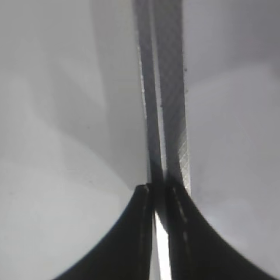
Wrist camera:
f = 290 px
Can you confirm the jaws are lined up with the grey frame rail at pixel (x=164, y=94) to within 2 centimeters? No
